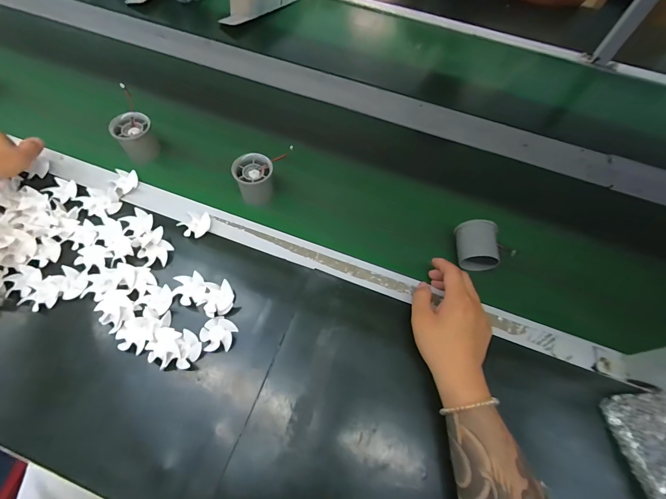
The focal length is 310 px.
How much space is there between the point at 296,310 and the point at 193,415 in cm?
16.0

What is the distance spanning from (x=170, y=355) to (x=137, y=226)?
192 mm

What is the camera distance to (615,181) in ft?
1.766

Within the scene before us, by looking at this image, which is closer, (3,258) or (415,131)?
(3,258)

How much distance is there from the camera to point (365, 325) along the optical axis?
15.62 inches

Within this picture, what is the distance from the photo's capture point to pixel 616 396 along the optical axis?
366 millimetres

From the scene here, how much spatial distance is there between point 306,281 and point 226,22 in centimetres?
66.0

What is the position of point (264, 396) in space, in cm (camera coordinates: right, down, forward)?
(-7.8, 16.7, 35.5)

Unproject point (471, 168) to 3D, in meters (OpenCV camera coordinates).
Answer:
(0.250, -0.146, 0.568)

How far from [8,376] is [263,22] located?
2.668 ft

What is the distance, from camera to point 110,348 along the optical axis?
380mm

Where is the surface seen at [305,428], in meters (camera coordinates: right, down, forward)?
(-0.030, 0.197, 0.346)

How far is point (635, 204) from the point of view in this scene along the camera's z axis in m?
0.568

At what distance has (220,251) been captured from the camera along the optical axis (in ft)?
1.433

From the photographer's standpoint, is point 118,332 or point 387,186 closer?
point 118,332

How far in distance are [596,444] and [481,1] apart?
104.8 centimetres

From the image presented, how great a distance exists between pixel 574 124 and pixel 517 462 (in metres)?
0.827

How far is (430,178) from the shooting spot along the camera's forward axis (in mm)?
610

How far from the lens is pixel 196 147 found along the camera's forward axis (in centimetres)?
71.9

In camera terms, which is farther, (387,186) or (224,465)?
(387,186)

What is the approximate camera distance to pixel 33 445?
33.3 centimetres

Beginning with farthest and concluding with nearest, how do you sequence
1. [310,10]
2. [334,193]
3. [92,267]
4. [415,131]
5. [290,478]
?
[310,10] → [334,193] → [415,131] → [92,267] → [290,478]

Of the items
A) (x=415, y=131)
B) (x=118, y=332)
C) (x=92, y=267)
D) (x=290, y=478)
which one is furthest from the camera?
(x=415, y=131)
